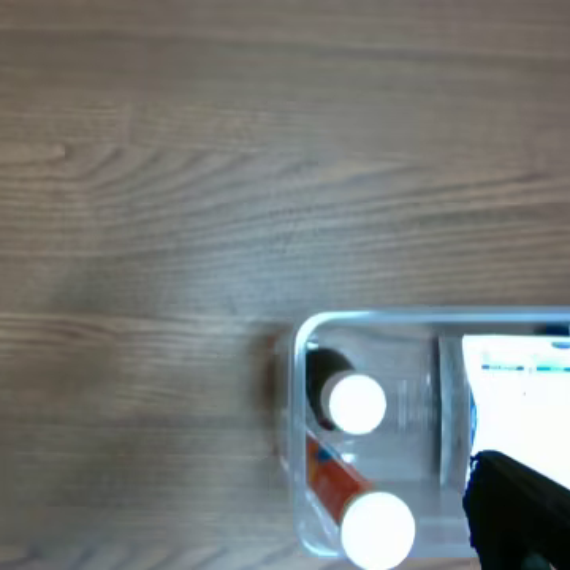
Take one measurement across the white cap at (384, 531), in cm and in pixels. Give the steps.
True span: about 3.4 cm
Endpoints: (341, 531), (414, 531)
Span in pixels = 414 - 341 = 73 px
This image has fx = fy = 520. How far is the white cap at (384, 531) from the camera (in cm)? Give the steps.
Depth = focal length * true span / span in pixels = 520 * 3.4 / 73 = 24.2 cm
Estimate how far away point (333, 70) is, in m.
0.392
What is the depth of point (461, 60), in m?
0.401
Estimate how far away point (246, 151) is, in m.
0.382
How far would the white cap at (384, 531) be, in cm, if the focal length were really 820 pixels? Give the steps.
Depth = focal length * true span / span in pixels = 820 * 3.4 / 73 = 38.2 cm
